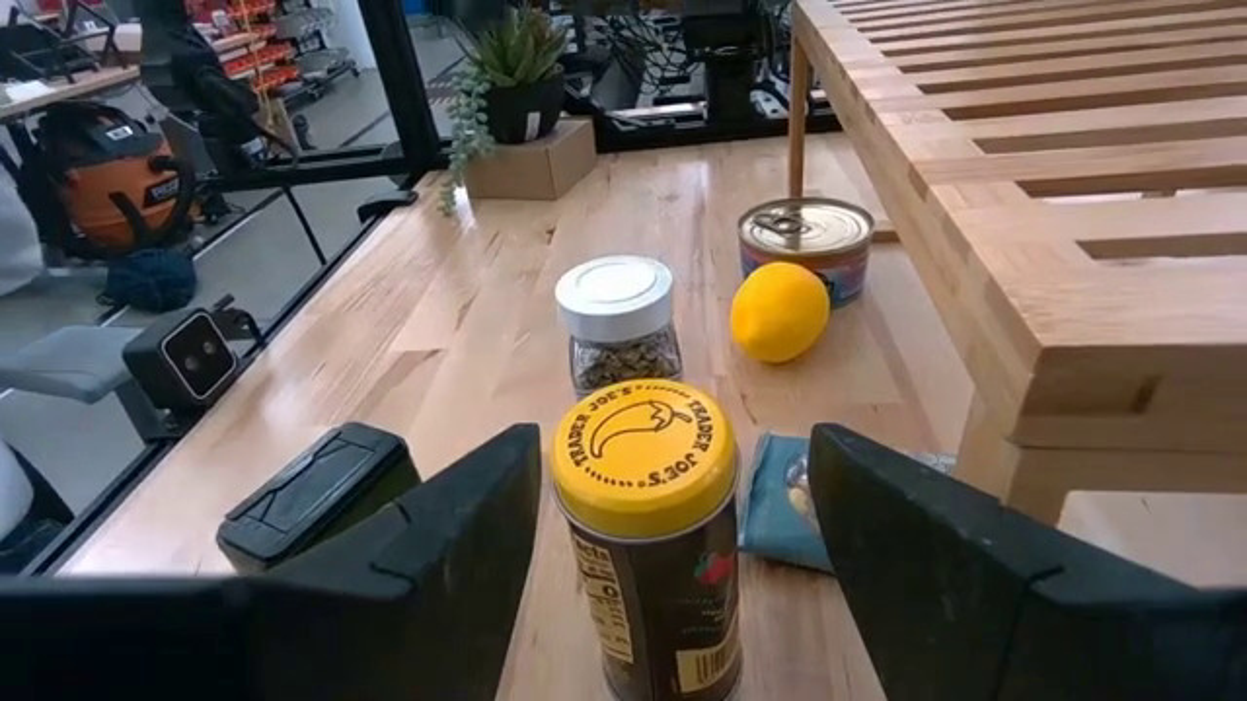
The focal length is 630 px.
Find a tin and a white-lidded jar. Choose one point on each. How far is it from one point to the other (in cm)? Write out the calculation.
Tin: at (811, 232), depth ≈ 39.6 cm
White-lidded jar: at (612, 293), depth ≈ 23.3 cm
Gap across the image ≈ 13.4 cm
Depth gap = 39.6 - 23.3 = 16.3 cm
Distance = sqrt(gap across the image^2 + depth gap^2) = sqrt(13.4^2 + 16.3^2) = 21.1 cm
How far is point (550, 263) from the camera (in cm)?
50.0
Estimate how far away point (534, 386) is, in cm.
36.9
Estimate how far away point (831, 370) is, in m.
0.348
